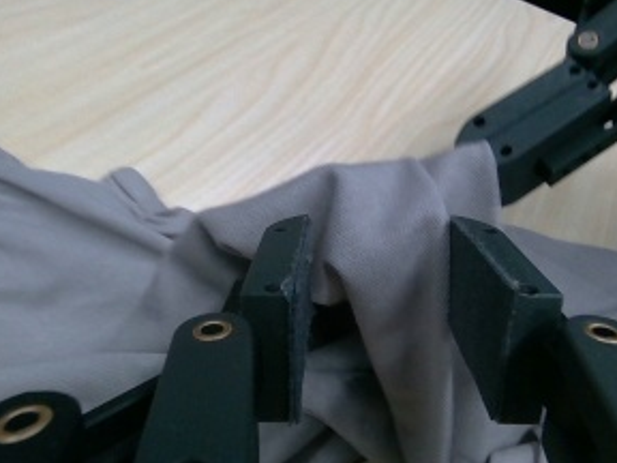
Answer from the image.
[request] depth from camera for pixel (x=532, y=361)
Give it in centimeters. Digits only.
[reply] 7.2
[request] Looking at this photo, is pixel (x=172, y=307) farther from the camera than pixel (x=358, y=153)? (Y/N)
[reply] N
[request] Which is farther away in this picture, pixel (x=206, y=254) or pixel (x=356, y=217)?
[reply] pixel (x=206, y=254)
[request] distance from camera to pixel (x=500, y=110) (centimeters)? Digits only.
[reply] 11.6
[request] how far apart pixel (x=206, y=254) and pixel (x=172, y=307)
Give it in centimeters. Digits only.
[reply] 3.8
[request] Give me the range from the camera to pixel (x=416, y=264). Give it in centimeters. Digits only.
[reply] 9.6
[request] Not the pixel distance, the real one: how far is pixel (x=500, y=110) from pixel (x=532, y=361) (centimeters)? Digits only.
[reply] 7.0
